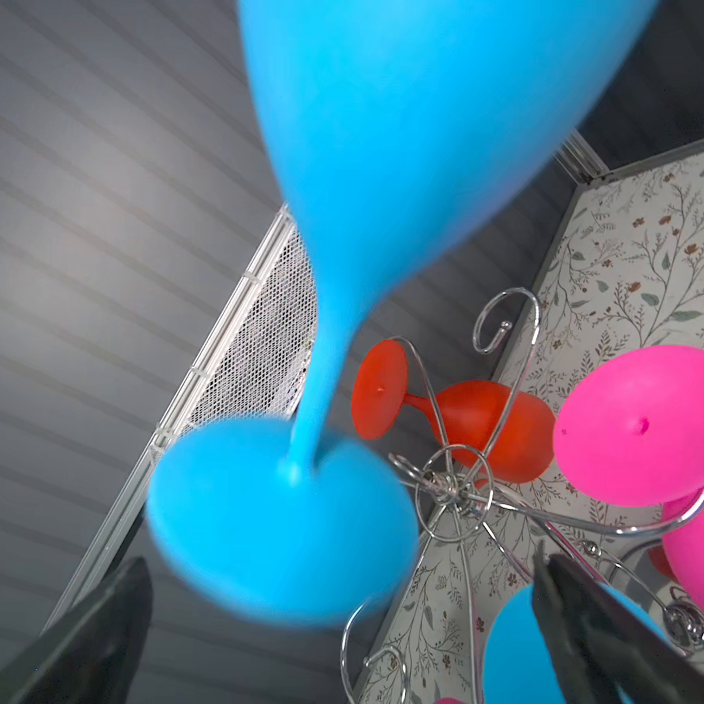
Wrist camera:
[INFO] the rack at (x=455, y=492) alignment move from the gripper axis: 3 inches to the right, 4 inches down.
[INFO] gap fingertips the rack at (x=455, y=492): 6 inches.
